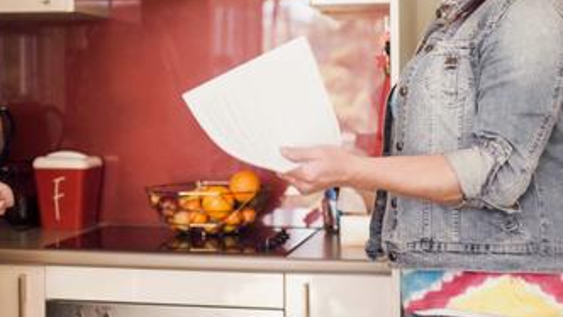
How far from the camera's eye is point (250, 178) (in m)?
2.79

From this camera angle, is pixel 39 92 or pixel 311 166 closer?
pixel 311 166

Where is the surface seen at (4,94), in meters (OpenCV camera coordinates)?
(-0.80, -0.19, 3.12)

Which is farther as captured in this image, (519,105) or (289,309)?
(289,309)

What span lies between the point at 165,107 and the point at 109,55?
0.22 metres

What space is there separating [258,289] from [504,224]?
944 mm

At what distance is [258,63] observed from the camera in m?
1.64

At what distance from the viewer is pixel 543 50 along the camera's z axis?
4.77 feet

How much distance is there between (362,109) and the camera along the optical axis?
293 centimetres

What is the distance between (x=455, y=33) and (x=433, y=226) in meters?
0.27

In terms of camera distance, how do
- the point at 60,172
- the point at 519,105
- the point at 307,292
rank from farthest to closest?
1. the point at 60,172
2. the point at 307,292
3. the point at 519,105

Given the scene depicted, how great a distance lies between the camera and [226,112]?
5.42 feet

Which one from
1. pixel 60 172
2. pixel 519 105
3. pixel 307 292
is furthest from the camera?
pixel 60 172

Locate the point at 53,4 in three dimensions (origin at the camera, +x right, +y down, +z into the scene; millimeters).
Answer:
(-580, -393, 2734)

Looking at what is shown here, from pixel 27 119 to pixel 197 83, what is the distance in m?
0.51

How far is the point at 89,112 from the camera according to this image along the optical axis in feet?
10.1

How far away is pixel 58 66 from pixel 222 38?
490 millimetres

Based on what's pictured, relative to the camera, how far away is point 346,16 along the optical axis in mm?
2925

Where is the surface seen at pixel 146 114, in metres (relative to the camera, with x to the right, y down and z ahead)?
(-0.38, -0.12, 3.06)

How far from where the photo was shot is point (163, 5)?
120 inches

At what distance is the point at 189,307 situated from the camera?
2.40 m

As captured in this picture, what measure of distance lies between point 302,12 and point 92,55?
0.61 metres

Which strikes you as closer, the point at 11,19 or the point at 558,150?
the point at 558,150
